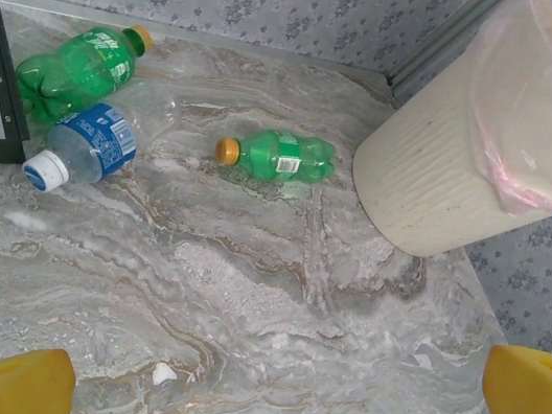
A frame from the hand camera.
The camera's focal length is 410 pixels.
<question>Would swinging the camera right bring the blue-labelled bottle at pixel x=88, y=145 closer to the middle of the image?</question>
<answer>no</answer>
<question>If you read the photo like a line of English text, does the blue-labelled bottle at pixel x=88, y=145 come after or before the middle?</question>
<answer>before</answer>
